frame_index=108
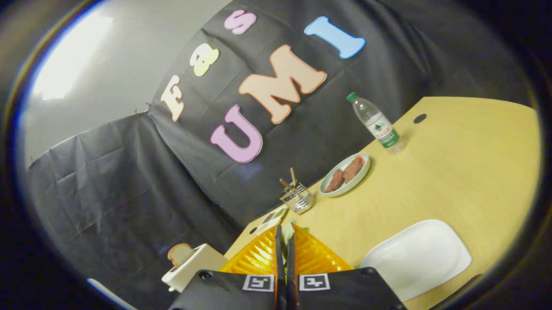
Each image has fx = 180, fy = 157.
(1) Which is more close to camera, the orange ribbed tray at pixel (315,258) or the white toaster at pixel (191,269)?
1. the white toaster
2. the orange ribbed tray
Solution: 2. the orange ribbed tray
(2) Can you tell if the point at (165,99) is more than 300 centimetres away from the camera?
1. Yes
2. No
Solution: 2. No
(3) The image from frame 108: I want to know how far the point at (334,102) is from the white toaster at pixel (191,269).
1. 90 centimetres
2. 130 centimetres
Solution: 1. 90 centimetres
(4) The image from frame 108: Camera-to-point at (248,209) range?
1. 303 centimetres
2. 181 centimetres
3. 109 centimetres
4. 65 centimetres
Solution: 3. 109 centimetres
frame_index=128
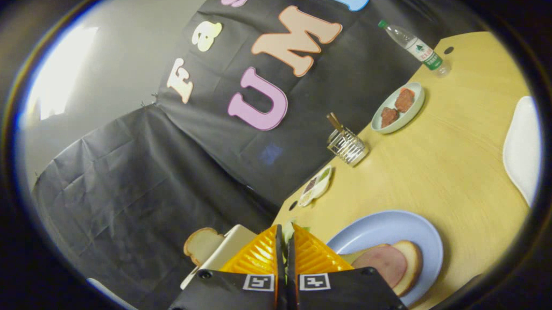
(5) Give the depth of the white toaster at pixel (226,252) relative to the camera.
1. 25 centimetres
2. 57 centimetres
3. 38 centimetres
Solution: 1. 25 centimetres
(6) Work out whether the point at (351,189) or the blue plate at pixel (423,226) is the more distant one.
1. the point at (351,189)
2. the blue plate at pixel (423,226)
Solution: 1. the point at (351,189)
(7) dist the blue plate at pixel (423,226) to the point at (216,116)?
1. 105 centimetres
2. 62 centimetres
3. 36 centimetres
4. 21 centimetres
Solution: 1. 105 centimetres
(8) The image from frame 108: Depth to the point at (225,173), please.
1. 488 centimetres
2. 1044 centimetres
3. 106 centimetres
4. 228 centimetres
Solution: 3. 106 centimetres
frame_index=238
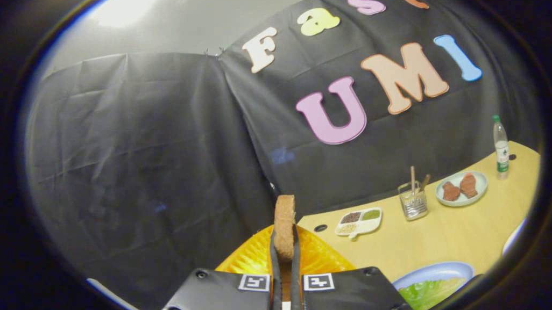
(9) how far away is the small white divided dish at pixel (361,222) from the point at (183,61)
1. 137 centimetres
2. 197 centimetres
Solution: 1. 137 centimetres
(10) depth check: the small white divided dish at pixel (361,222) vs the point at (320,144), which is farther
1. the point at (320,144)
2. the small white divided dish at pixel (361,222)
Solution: 1. the point at (320,144)
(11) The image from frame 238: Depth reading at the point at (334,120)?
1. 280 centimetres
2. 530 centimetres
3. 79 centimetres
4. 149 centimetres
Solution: 3. 79 centimetres
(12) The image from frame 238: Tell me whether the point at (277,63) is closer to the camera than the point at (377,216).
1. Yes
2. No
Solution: 2. No
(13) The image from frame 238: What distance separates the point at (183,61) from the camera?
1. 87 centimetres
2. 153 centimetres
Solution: 1. 87 centimetres
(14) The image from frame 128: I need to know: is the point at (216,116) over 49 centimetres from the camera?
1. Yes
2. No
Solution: 1. Yes
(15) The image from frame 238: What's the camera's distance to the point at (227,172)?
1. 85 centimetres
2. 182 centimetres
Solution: 1. 85 centimetres
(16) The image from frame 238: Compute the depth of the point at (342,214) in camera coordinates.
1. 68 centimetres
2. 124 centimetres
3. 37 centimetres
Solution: 1. 68 centimetres
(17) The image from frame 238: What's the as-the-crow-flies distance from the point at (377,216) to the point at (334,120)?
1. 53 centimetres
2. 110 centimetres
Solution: 1. 53 centimetres
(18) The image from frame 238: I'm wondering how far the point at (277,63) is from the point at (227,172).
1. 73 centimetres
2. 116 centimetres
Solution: 1. 73 centimetres
